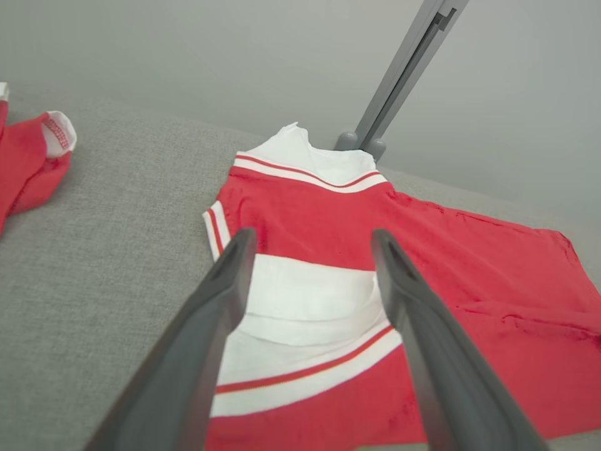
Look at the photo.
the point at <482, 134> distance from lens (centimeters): 62
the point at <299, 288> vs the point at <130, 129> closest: point at <299, 288>
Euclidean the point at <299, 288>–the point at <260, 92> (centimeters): 47
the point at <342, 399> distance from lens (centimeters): 17
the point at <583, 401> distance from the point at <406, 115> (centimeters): 53
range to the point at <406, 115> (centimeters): 60
